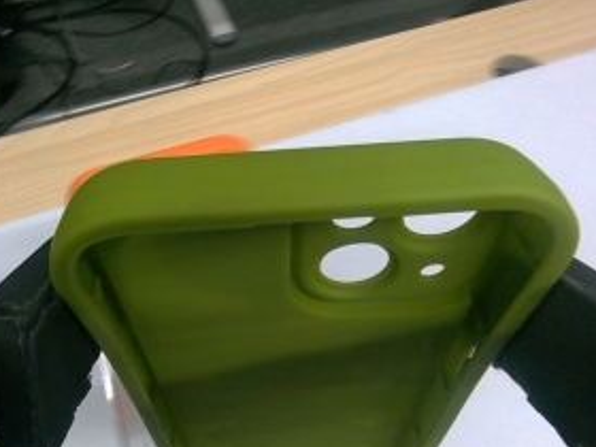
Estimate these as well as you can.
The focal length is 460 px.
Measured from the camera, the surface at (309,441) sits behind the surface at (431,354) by 3.3 centimetres.
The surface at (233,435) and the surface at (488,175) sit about 9.4 centimetres from each other.
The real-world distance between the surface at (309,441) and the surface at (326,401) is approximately 3.0 centimetres.
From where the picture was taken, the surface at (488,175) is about 6.6 centimetres away.
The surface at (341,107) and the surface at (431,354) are 33.6 centimetres apart.
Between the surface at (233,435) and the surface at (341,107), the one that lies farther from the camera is the surface at (341,107).
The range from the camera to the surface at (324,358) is 9.5 centimetres.
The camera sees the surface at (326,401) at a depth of 10.9 centimetres.
